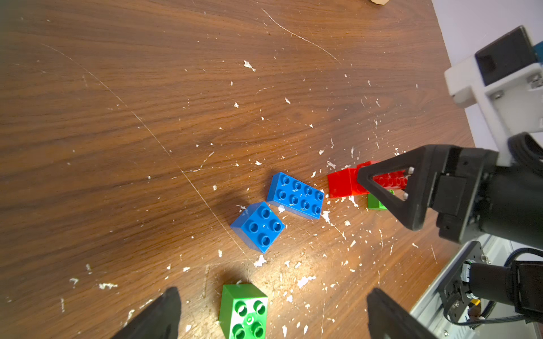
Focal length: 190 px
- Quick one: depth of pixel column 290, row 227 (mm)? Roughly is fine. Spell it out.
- two hundred twenty-nine millimetres
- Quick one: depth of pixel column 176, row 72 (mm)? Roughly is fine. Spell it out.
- one hundred ninety-four millimetres
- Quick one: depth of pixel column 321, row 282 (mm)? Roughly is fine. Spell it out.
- two hundred thirty-eight millimetres
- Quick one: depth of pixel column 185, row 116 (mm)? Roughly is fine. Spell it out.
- one hundred ninety-one millimetres
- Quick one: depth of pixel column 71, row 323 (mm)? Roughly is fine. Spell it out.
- one hundred thirty-five millimetres
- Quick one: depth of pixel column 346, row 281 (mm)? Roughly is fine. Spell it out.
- two hundred fifty-six millimetres
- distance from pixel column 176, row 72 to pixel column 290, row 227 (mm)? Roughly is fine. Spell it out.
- two hundred millimetres
